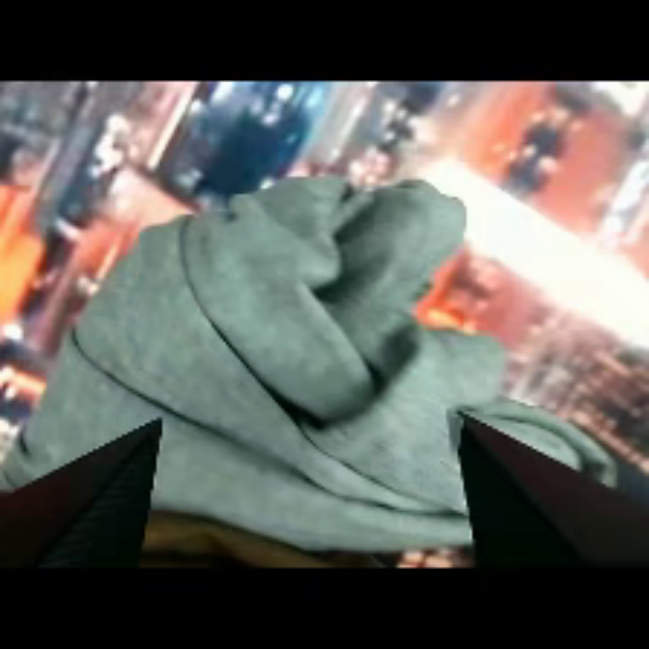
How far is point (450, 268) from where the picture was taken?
1.001 feet

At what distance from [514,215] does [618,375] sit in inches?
3.63

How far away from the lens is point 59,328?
0.291m

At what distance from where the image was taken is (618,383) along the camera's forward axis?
32.7cm

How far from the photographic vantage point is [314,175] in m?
0.290

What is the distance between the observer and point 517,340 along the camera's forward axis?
0.316 meters

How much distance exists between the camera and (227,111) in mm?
284

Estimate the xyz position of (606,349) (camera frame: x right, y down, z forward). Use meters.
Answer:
(0.141, 0.006, 0.323)

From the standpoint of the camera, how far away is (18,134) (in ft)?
0.906

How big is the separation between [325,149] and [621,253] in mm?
143

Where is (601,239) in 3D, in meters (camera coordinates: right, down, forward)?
(0.134, -0.043, 0.313)

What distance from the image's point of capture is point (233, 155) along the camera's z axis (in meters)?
0.287

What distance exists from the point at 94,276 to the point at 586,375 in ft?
0.740

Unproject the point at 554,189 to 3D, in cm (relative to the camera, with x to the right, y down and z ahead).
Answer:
(11.1, -6.4, 30.6)

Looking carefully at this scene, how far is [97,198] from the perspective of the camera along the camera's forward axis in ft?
0.930

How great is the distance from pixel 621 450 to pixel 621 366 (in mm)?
41

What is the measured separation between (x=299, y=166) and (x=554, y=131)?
0.369 ft
